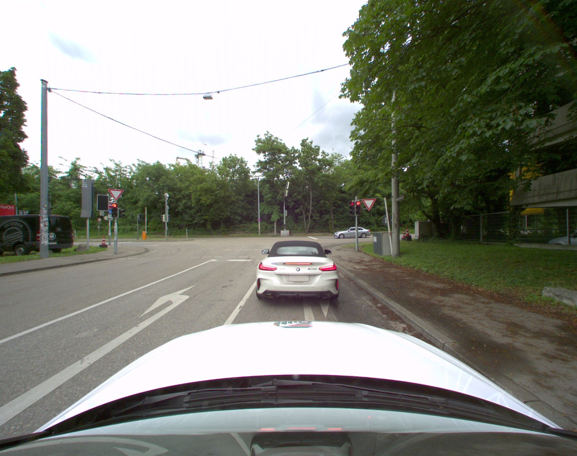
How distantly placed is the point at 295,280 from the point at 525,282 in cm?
531

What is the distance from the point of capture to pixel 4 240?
1296cm

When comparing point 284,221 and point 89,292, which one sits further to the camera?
point 284,221

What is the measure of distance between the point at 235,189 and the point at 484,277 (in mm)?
37692

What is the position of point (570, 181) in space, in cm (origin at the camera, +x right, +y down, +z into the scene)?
(1187, -194, 987)

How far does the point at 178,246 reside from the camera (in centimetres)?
2171

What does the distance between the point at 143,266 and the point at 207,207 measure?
32.1 m

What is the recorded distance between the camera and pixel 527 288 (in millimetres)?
4943

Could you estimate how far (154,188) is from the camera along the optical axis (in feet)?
124

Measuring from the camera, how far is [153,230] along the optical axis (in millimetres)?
41690

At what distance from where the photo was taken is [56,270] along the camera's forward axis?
9.56 metres

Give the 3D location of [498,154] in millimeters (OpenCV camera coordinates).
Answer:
(4555, -1566, 5100)

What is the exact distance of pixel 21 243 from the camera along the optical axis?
13346mm

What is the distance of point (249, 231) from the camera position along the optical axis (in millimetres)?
40909

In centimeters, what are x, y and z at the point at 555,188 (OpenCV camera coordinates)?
(1193, -174, 1047)

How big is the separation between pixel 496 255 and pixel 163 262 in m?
14.1

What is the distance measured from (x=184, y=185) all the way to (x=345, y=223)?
27.9 metres

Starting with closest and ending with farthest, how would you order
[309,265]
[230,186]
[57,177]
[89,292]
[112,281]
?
[309,265] → [89,292] → [112,281] → [230,186] → [57,177]

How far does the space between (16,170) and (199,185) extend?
750 inches

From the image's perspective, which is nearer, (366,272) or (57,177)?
(366,272)

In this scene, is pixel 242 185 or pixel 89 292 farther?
pixel 242 185

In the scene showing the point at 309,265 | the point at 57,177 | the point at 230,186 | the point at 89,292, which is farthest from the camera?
the point at 57,177

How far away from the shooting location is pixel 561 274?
5562mm
